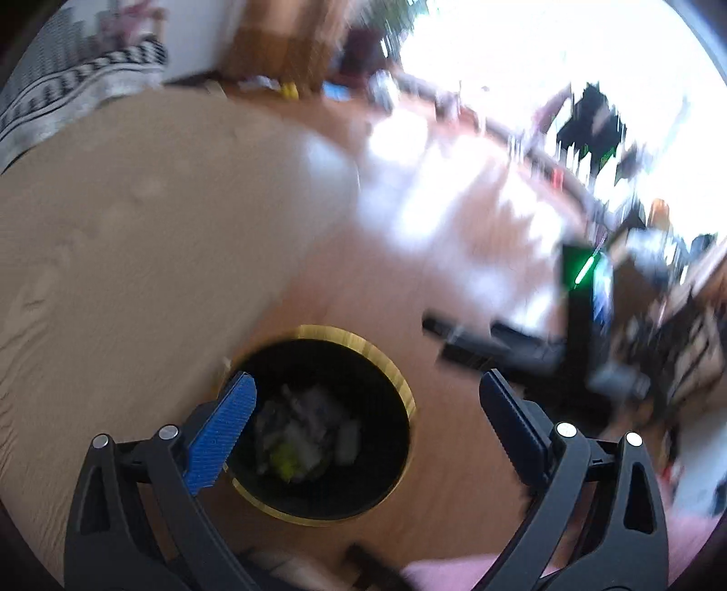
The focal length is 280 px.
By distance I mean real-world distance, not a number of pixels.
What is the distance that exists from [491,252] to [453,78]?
222.2cm

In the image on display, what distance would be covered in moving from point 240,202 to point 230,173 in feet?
0.133

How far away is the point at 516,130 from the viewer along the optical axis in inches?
91.09

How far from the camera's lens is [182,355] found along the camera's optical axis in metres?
0.117

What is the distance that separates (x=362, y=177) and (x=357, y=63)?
1443 millimetres

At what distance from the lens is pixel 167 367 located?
0.362 feet

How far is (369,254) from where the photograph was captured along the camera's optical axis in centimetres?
87.8

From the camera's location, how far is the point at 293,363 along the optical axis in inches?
15.90

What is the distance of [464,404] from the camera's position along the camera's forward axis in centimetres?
68.5

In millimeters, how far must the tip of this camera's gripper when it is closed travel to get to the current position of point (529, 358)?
97

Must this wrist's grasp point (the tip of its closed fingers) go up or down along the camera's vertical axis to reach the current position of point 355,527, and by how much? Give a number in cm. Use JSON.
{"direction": "down", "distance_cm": 44.5}

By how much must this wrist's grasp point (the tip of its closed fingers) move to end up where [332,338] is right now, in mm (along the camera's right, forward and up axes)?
(-43, 241, -24)

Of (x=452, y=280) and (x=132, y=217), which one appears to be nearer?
(x=132, y=217)

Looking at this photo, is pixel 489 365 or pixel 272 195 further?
pixel 272 195

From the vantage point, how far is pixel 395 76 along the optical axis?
82.18 inches

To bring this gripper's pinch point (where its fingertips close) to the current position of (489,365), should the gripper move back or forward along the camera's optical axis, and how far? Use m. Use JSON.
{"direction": "forward", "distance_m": 0.027}

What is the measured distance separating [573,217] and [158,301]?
2.978 m

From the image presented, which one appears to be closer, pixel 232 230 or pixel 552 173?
pixel 232 230

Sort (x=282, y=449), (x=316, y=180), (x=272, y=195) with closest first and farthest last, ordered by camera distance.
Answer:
(x=272, y=195) < (x=316, y=180) < (x=282, y=449)

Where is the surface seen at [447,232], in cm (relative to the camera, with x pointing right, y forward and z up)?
(34.7, 110.8, 26.0)

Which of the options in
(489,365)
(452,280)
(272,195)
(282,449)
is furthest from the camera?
(452,280)

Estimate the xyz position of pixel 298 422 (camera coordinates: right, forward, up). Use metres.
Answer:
(-0.112, 0.433, -0.217)

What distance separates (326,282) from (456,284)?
0.464 m

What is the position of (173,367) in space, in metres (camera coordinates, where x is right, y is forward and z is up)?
(-0.095, 0.112, -0.036)

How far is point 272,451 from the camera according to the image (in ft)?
1.283

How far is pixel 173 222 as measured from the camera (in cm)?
15.6

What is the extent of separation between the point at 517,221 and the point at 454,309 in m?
0.983
